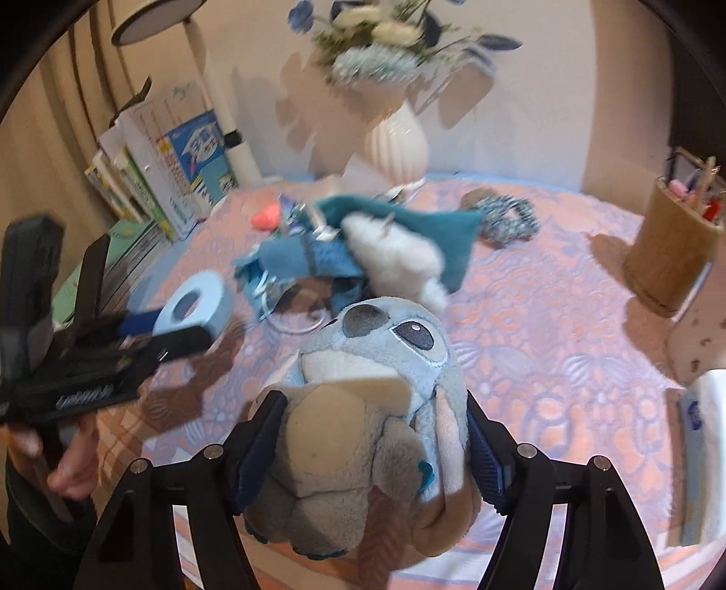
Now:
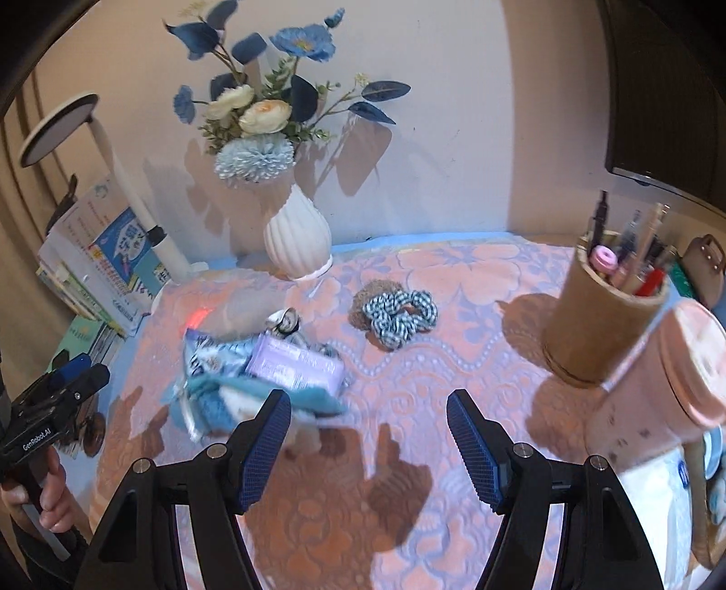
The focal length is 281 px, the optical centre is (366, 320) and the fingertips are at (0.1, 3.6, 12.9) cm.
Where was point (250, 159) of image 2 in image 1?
[379, 61]
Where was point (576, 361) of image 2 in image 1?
[656, 282]
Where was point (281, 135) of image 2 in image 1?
[409, 51]
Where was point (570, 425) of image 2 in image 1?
[654, 339]
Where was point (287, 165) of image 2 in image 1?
[410, 76]
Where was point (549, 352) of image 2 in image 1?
[633, 276]
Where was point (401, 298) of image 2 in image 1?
[510, 201]
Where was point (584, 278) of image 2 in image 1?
[665, 202]
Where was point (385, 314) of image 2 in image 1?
[495, 212]
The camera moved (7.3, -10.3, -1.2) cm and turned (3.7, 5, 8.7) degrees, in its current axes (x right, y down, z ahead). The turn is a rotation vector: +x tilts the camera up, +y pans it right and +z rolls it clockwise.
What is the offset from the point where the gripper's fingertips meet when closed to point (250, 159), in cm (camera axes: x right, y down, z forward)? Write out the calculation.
In image 1: (379, 61)
Lens distortion: too large to triangulate
Depth by eye ≈ 23.6 cm
Right of the camera ≈ -12.0 cm
Down from the camera ≈ -16.7 cm
Offset = (right, down, depth) - fingertips = (-12.0, -16.7, 23.6) - (0.1, 3.6, 12.9) = (-12.1, -20.3, 10.7) cm
Between the fingers? no
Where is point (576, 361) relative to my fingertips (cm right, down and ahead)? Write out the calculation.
In image 1: (656, 282)
Lens distortion: too large to triangulate
Depth by eye ≈ 19.2 cm
Right of the camera ≈ 18.2 cm
Down from the camera ≈ 3.5 cm
Offset = (right, down, depth) - fingertips = (18.2, 3.5, 19.2) - (0.1, 3.6, 12.9) = (18.1, -0.1, 6.3) cm
Between the fingers? no
